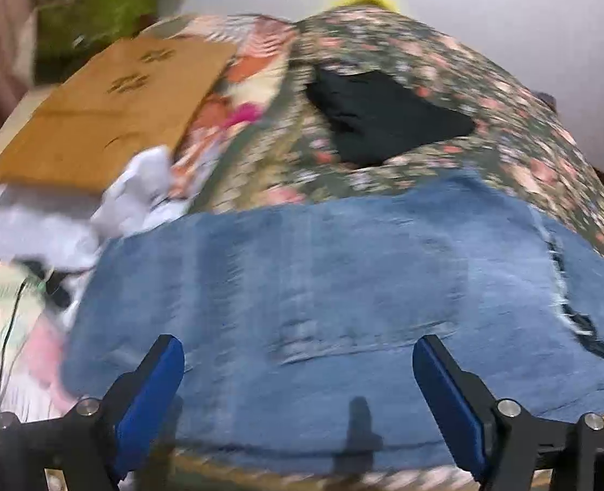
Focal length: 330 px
Question: Depth of the surface at (378, 2) from the viewer?
Answer: Its depth is about 119.6 centimetres.

Question: What's the z-distance of the folded blue jeans at pixel (350, 292) from the camera?
Answer: Maybe 19.5 centimetres.

Question: Depth reading at the bed at pixel (459, 65)?
Answer: Close to 64.6 centimetres.

